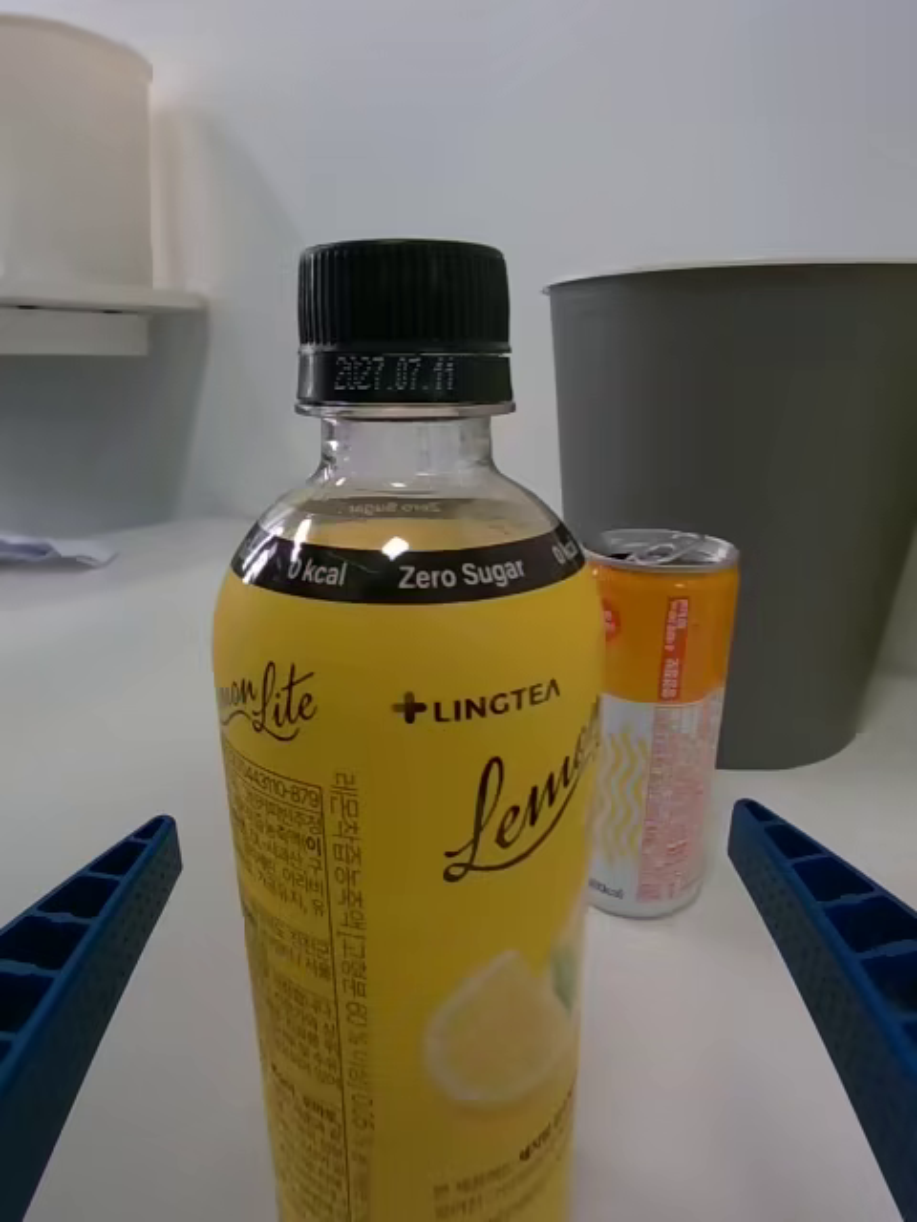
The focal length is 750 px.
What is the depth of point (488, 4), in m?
0.565
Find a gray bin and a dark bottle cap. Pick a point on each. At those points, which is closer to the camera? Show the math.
Gray bin: pixel (797, 422), depth ≈ 30.4 cm
Dark bottle cap: pixel (400, 319), depth ≈ 10.4 cm
Comparison: 10.4 < 30.4
Closer: dark bottle cap
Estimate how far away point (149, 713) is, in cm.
43.2
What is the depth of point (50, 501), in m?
1.207
